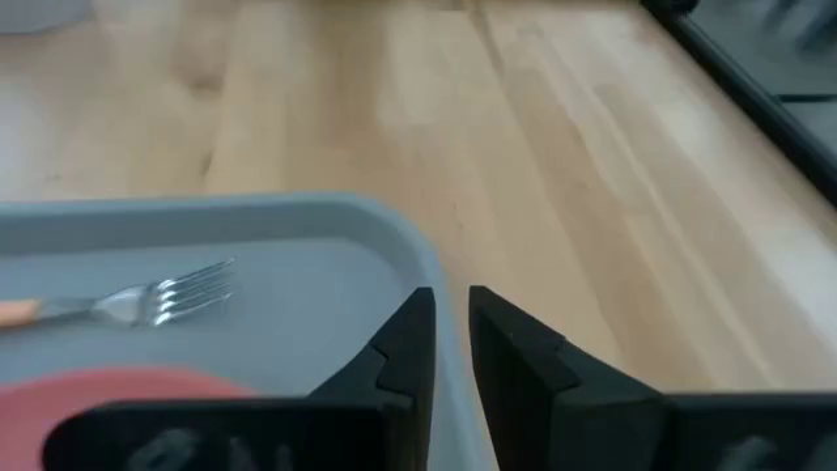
**Is the fork located at 147,305 inside 400 millimetres of the manipulator's finger tips? Reply YES or NO.**
YES

**What lateral and vertical jog brings the TCP onto the line toward the handle located at 24,315? Write numbers in words.**
Two hundred five millimetres to the left, fifty-five millimetres down

**would 40 millimetres of forward travel leave the gripper short of the handle located at 24,315
Reply YES or NO.**
YES

